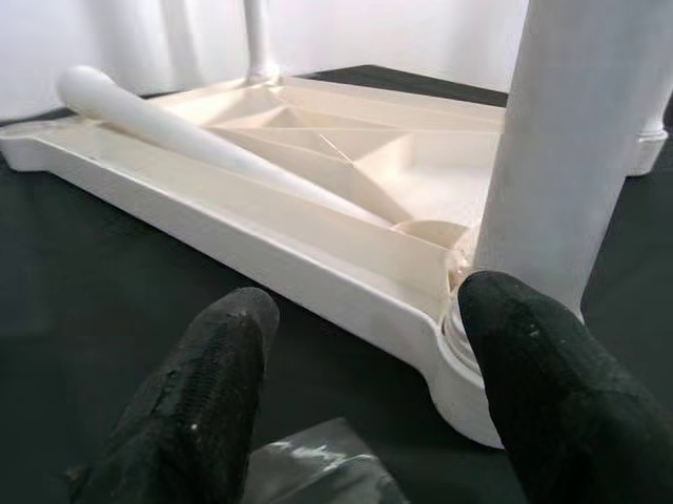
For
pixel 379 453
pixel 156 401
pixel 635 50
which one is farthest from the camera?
pixel 379 453

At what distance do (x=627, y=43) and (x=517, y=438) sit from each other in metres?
0.082

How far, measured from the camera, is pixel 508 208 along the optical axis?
11.5 cm

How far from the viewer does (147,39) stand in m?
0.552

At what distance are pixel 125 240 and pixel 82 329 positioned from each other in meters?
0.071

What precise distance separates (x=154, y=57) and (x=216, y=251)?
18.27 inches

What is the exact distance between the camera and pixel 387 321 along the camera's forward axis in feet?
0.526

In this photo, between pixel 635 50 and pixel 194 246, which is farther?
pixel 194 246

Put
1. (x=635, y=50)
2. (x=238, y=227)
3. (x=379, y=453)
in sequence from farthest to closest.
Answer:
(x=238, y=227)
(x=379, y=453)
(x=635, y=50)

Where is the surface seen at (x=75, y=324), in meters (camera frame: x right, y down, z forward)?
(-0.123, 0.034, 0.195)

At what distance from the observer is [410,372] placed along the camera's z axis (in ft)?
0.555

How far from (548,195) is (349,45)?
801 millimetres

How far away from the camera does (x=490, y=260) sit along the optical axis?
126 mm

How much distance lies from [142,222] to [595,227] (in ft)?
0.789

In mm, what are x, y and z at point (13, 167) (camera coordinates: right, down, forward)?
(-253, -64, 324)

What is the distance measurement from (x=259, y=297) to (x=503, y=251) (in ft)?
0.227

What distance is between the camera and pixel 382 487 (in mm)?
124

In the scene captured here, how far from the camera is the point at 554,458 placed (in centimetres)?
6.2

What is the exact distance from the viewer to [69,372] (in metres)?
0.171

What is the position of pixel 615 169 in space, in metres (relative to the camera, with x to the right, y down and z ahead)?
(0.066, -0.020, 0.103)

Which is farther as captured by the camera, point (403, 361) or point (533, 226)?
point (403, 361)

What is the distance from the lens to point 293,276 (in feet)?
0.604
